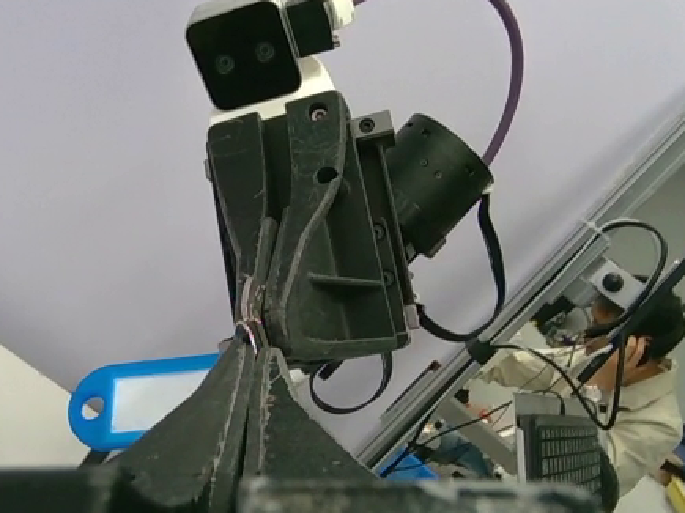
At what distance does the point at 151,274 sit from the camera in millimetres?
820

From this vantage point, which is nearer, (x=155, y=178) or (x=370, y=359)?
(x=155, y=178)

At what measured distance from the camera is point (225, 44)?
25.9 centimetres

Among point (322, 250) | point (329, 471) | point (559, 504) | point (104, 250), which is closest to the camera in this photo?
point (559, 504)

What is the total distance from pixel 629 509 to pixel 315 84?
2.99 m

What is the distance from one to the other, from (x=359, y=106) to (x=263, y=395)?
0.69m

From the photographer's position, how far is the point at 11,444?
65.9 centimetres

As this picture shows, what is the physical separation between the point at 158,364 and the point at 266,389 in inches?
2.01

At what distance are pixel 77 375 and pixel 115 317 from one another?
113mm

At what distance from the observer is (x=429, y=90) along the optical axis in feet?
2.50

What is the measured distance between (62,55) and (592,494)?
0.88 metres

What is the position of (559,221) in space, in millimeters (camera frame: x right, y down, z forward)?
(269, -43, 807)

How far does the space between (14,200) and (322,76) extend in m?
0.67

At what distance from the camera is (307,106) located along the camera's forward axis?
0.780ft

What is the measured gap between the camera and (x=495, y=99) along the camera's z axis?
76.7cm

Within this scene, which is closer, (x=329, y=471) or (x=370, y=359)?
(x=329, y=471)

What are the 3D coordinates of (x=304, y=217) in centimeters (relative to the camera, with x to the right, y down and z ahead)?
(-1.2, -1.2, 19.6)

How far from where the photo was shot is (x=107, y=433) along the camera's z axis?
0.14 meters

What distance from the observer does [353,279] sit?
215 millimetres

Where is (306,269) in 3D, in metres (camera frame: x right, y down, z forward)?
(-0.011, 0.004, 0.187)

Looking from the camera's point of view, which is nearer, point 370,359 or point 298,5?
point 298,5

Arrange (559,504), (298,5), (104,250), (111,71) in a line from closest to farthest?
(559,504)
(298,5)
(111,71)
(104,250)

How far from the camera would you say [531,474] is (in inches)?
26.68
